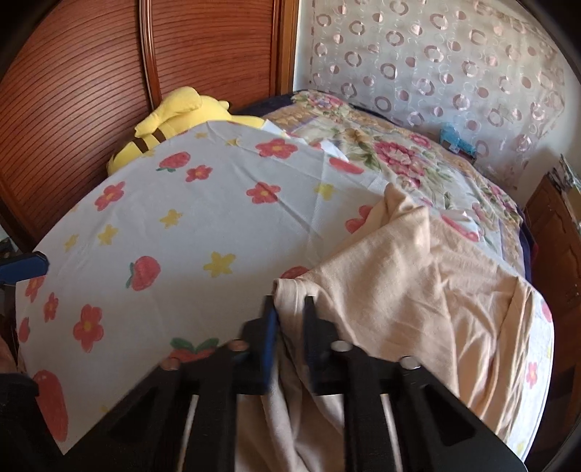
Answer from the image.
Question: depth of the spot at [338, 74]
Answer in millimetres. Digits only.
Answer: 1492

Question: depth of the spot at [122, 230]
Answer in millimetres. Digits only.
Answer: 191

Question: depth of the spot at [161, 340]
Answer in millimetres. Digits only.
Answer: 131

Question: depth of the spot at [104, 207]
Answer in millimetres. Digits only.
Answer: 213

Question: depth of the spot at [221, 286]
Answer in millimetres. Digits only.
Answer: 159

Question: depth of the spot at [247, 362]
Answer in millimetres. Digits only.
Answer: 71

